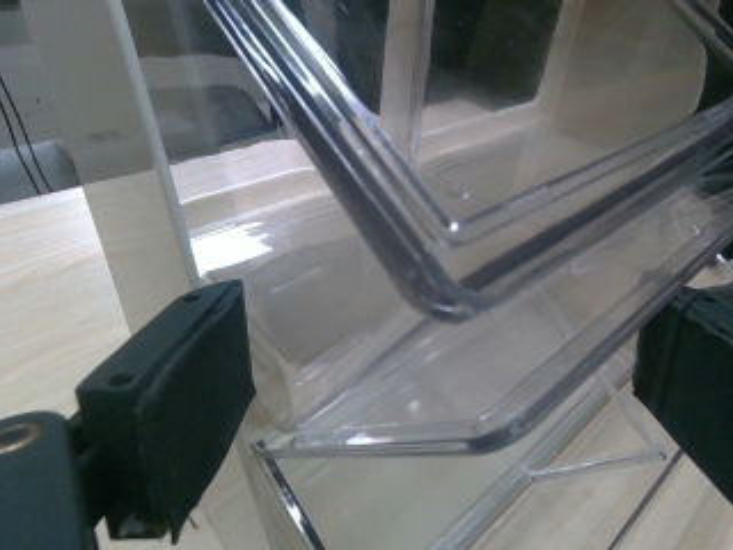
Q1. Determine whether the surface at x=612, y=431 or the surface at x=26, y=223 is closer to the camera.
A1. surface at x=612, y=431

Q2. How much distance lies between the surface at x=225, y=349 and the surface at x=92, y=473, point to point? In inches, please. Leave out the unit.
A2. 1.1

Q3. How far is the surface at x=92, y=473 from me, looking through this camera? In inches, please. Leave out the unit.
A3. 2.5

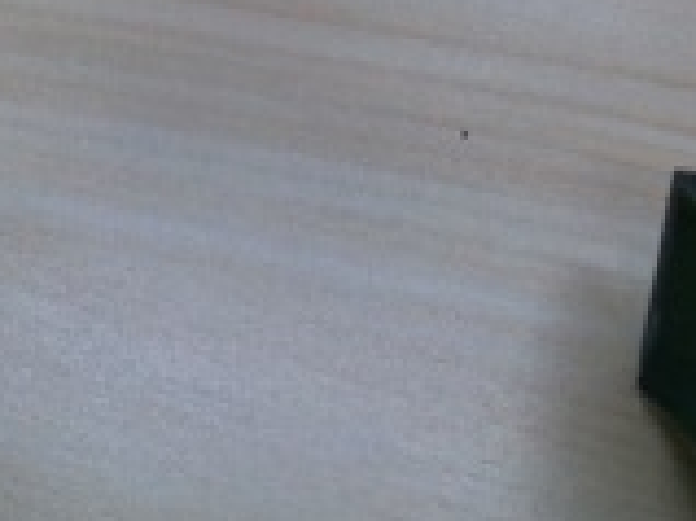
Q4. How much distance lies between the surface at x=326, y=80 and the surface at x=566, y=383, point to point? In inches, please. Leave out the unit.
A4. 2.2

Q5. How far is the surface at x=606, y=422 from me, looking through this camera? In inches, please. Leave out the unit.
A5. 5.3

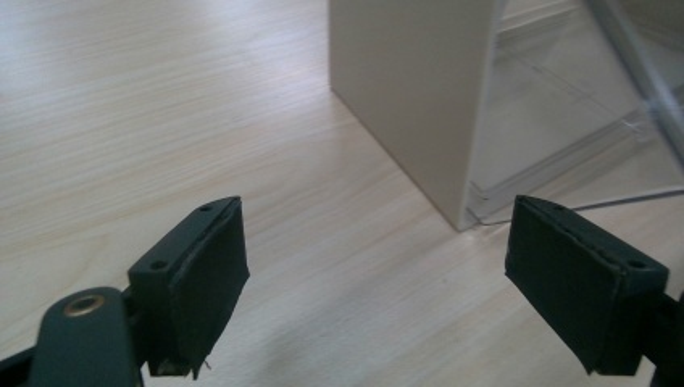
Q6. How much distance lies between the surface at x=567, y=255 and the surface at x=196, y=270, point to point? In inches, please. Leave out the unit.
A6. 3.1

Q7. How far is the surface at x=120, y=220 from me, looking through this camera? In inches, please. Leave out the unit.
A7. 6.4

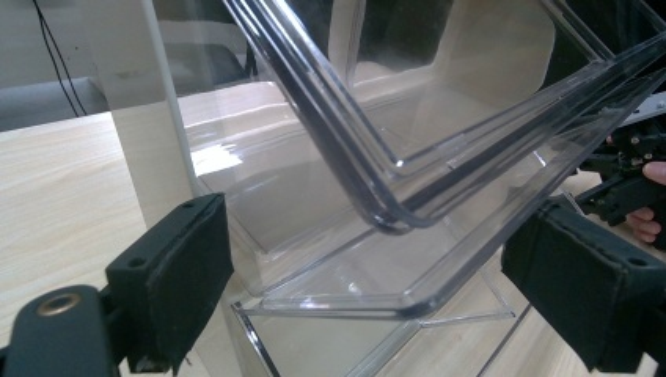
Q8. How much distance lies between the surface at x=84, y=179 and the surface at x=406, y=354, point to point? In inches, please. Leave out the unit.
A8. 12.9

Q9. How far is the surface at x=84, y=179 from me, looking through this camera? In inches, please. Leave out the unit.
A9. 12.8

